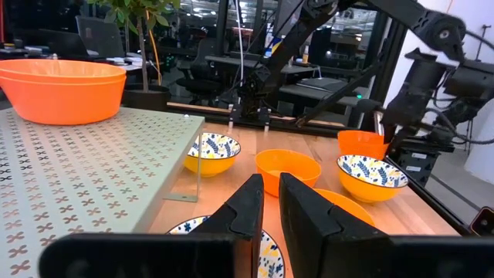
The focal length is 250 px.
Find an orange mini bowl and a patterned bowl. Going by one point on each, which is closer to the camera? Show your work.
Orange mini bowl: pixel (356, 207), depth ≈ 34.9 cm
Patterned bowl: pixel (272, 263), depth ≈ 23.5 cm
Compare the depths: 23.5 < 34.9
Answer: patterned bowl
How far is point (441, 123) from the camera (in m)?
0.483
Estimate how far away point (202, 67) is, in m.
2.536
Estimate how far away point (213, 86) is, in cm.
248.6
